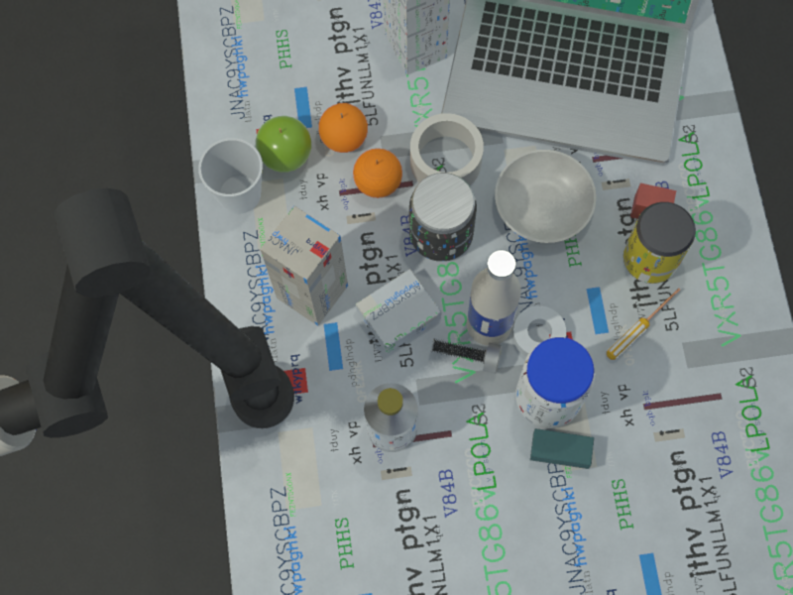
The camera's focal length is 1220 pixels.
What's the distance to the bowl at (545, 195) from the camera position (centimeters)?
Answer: I'd say 165 centimetres.
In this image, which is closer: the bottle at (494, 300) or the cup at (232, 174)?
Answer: Going with the bottle.
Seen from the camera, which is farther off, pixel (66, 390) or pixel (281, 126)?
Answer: Farther: pixel (281, 126)
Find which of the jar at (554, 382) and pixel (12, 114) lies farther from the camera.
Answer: My answer is pixel (12, 114).
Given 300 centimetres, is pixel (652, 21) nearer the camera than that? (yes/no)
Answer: Yes
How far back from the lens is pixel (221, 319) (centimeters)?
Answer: Estimated at 123 centimetres.
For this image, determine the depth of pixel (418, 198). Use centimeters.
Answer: Somewhere near 154 centimetres.
